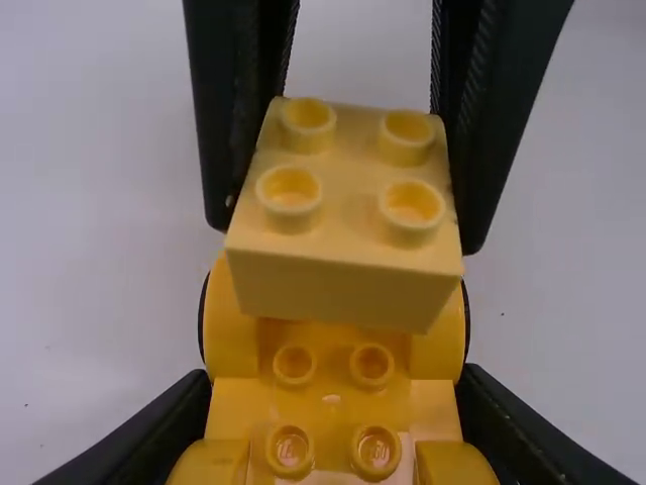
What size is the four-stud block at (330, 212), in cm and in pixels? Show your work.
Real span ≈ 3.1 cm
Edges: (238, 202), (457, 226)
Apparent span = sqrt((457 - 238)^2 + (226 - 202)^2) = 220 px
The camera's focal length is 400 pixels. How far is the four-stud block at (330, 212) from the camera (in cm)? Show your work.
Distance from the camera = focal length * real span / apparent span = 400 * 3.1 / 220 = 5.6 cm
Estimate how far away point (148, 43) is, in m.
0.214
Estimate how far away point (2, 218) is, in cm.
13.5
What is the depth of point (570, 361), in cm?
11.2
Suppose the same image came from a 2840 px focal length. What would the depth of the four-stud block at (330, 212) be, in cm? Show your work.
Distance from the camera = focal length * real span / apparent span = 2840 * 3.1 / 220 = 40.0 cm
